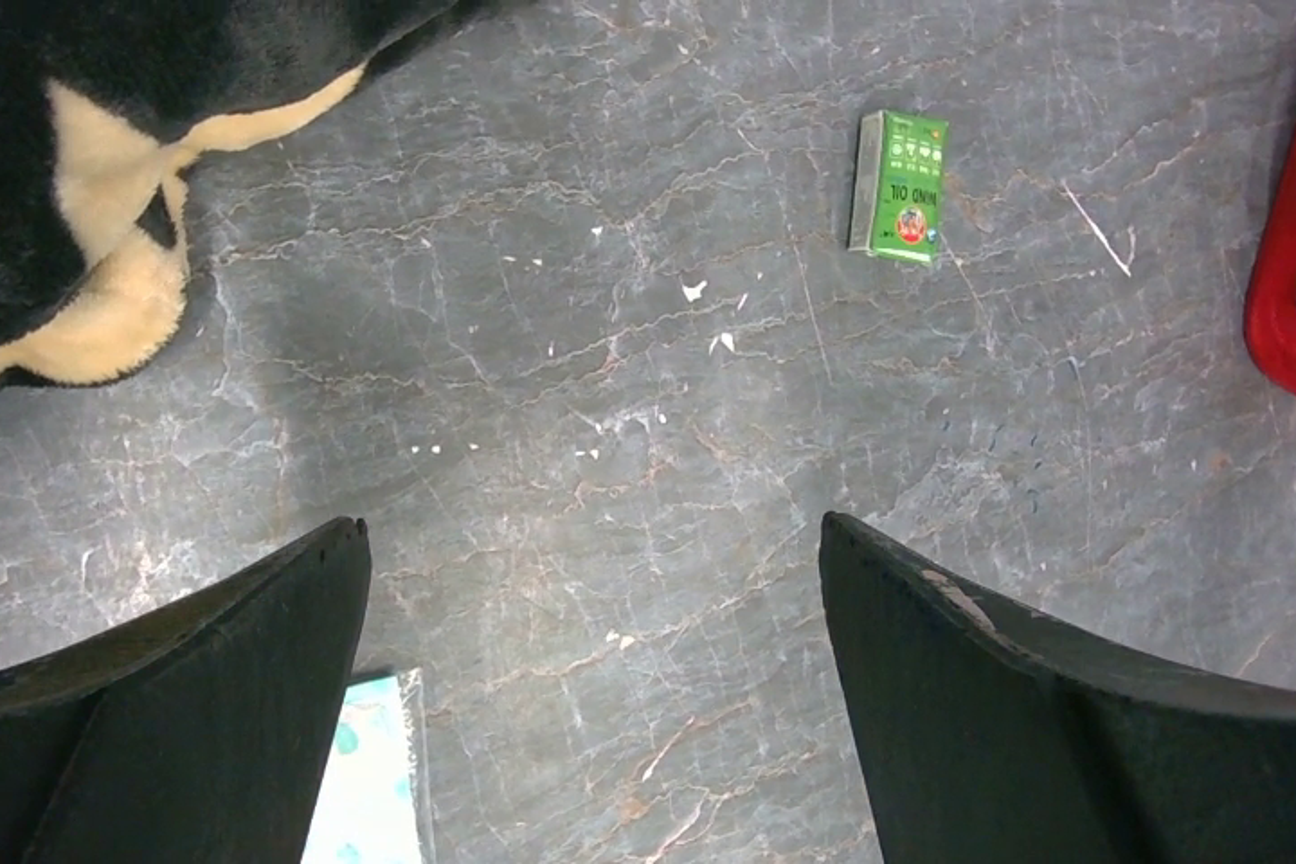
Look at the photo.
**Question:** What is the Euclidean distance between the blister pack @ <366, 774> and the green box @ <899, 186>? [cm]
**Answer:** about 30.7 cm

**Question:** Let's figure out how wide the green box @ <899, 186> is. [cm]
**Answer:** about 3.7 cm

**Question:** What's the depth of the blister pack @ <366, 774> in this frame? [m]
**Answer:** about 0.279 m

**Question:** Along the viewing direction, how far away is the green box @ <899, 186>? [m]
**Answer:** about 0.317 m

